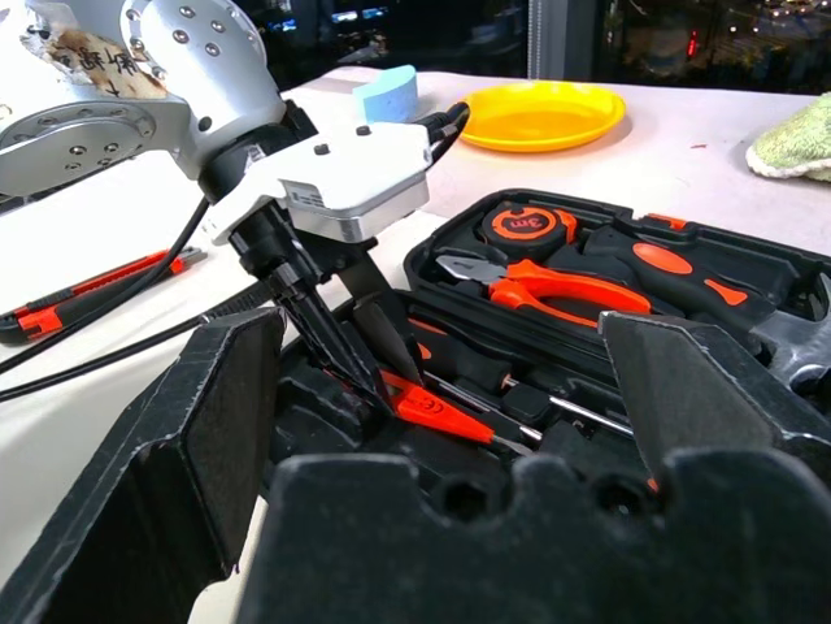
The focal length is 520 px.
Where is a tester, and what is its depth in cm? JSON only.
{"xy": [434, 410], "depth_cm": 23.7}
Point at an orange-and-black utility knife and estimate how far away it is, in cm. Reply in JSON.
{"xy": [92, 291], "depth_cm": 37.2}
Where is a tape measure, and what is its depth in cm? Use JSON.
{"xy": [525, 224], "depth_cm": 34.1}
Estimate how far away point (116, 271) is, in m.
0.390
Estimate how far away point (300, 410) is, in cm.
25.8
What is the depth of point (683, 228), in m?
0.305
